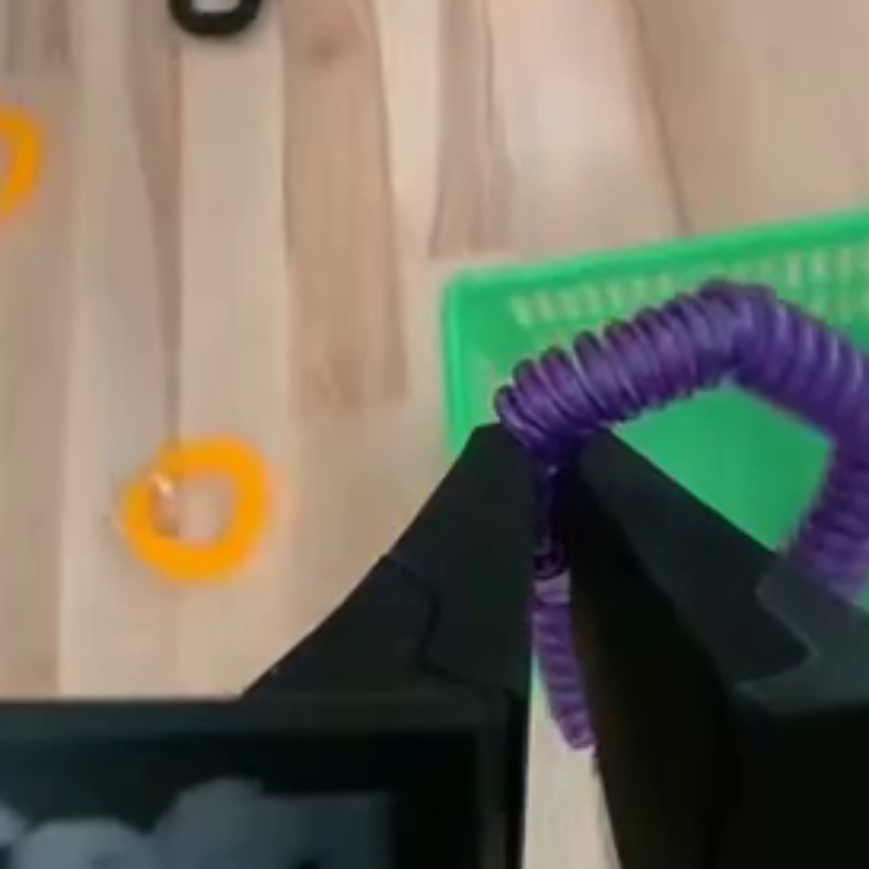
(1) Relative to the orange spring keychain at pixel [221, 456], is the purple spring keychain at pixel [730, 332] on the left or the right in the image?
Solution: right
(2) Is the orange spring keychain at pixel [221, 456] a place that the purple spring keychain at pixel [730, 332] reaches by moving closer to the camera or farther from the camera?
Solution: farther
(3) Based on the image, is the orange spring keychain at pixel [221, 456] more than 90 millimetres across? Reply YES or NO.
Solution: NO
